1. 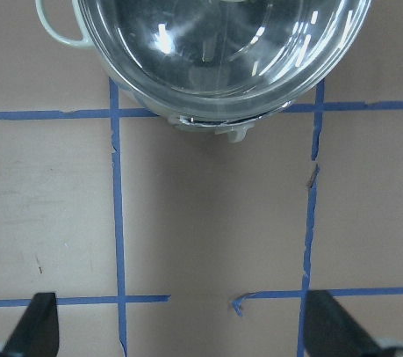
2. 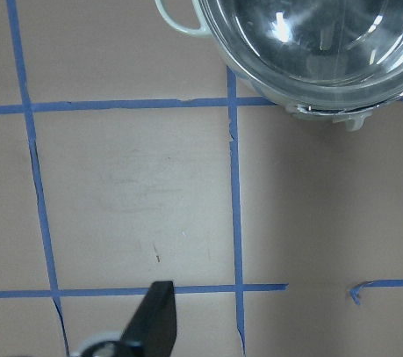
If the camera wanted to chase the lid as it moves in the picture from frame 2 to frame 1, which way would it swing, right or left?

left

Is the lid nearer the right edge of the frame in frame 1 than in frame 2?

no

